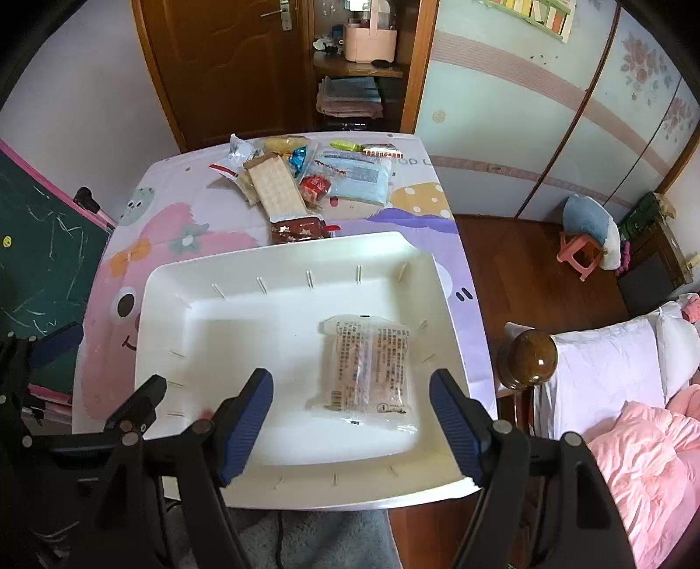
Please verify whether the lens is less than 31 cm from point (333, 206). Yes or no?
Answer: No.
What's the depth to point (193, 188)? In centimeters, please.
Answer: 42.4 cm or so.
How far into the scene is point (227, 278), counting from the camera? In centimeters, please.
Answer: I'd say 29.3 cm.
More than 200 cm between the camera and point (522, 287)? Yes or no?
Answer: No.
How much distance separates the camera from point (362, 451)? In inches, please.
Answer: Point (362, 451) sits about 10.1 in away.
